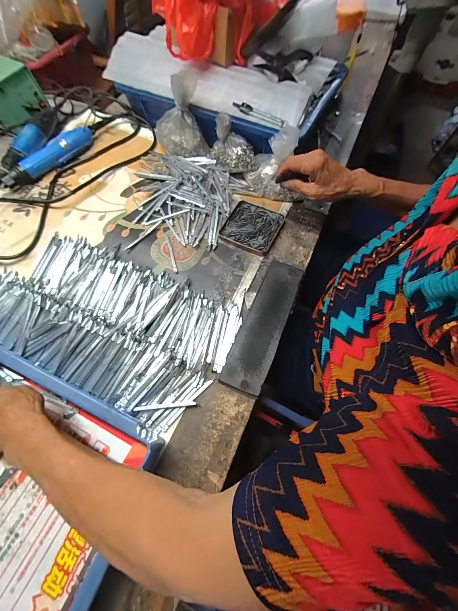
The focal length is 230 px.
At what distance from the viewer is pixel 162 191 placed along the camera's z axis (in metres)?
0.48

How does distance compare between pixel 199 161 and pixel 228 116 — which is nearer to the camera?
pixel 228 116

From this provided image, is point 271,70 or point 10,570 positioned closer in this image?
point 10,570

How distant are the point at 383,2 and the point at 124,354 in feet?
4.92

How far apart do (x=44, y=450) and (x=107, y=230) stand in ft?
1.19

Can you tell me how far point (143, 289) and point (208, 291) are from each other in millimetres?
101

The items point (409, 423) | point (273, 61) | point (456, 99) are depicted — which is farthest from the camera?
point (456, 99)

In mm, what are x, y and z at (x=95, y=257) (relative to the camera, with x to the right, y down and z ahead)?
(-227, -80, 405)

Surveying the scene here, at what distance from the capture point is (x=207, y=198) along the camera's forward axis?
1.475 feet

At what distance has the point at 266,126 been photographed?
17.27 inches

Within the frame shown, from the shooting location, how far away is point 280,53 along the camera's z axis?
44.5 cm

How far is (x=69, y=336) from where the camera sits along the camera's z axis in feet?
1.03

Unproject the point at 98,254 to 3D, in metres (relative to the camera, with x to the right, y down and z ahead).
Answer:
(-0.228, -0.088, 0.413)

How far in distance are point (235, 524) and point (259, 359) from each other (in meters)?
0.21

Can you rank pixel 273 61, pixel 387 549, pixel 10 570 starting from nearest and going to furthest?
1. pixel 387 549
2. pixel 10 570
3. pixel 273 61

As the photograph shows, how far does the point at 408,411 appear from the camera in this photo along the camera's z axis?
0.12 metres

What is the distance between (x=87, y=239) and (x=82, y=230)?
2.6 centimetres

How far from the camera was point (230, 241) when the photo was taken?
1.392 ft

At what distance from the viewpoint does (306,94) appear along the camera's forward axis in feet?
1.43

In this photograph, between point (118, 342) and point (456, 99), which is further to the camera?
point (456, 99)

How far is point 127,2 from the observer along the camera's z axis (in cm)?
92.7

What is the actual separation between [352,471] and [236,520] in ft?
0.24

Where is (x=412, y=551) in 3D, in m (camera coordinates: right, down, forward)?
(0.071, 0.095, 0.087)
